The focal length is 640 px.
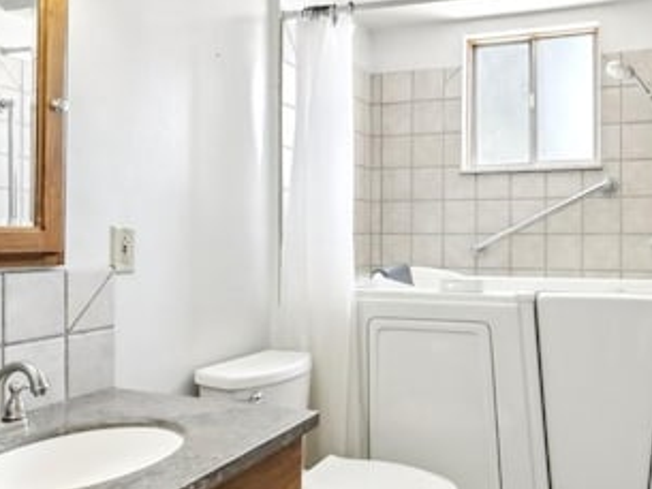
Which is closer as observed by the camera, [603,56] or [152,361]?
[152,361]

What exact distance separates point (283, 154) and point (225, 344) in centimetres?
74

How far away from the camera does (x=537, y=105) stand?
3243 mm

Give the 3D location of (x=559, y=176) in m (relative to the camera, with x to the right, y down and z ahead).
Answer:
(1.18, -0.35, 3.13)

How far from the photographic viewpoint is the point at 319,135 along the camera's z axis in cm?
227

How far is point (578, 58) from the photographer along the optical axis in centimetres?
316

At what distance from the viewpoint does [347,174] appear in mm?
2267

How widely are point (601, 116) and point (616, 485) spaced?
1.84 m

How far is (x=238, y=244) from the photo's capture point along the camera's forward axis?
215 centimetres

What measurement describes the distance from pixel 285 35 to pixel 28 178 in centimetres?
122

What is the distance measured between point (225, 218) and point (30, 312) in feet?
2.44

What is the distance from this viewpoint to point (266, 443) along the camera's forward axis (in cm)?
117

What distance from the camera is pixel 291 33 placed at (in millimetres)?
2419

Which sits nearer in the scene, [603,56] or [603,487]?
[603,487]

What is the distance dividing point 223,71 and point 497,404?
1395 mm

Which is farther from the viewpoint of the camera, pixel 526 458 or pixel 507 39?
pixel 507 39

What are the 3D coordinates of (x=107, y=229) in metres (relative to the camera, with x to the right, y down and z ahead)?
(-0.53, -0.04, 1.67)

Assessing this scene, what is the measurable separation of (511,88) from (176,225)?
216 centimetres

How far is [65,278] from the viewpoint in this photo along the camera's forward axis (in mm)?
1542

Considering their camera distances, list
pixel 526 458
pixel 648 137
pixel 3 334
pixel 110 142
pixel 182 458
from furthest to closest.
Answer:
1. pixel 648 137
2. pixel 526 458
3. pixel 110 142
4. pixel 3 334
5. pixel 182 458

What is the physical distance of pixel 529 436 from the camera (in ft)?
6.64

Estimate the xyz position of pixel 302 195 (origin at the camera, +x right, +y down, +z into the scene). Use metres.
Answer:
(-0.07, -0.17, 2.27)

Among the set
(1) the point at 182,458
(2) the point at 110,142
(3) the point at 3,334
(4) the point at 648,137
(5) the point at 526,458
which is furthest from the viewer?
(4) the point at 648,137
